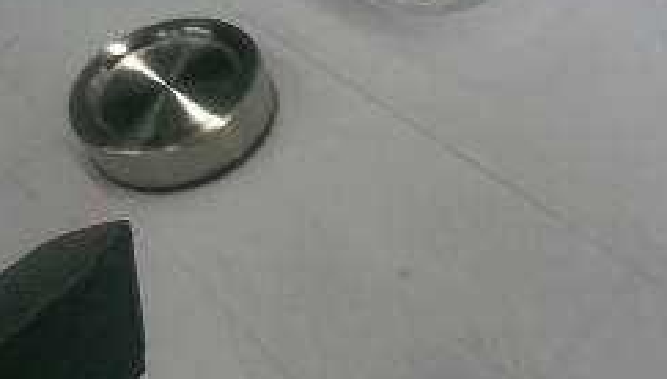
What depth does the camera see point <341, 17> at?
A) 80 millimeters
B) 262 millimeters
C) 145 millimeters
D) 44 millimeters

B

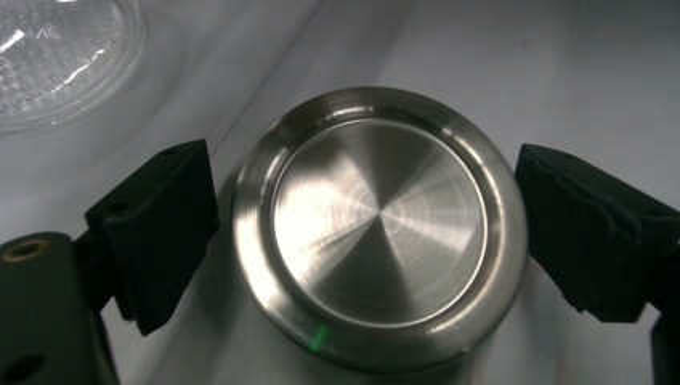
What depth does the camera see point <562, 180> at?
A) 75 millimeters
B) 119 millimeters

A

